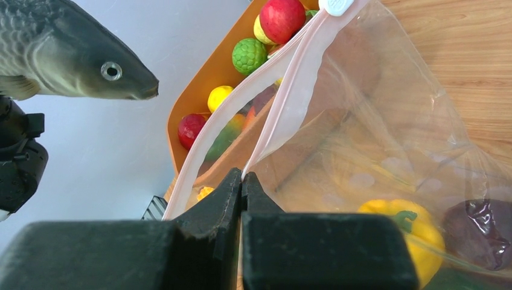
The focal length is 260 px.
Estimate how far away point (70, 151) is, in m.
0.669
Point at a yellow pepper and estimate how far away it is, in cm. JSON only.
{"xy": [406, 211], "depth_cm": 25.0}
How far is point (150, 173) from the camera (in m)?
0.802
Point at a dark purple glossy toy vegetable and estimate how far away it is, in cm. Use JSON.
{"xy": [477, 223], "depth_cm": 27.5}
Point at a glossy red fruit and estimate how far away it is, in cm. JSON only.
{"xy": [192, 122], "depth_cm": 50.7}
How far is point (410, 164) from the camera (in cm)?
35.1
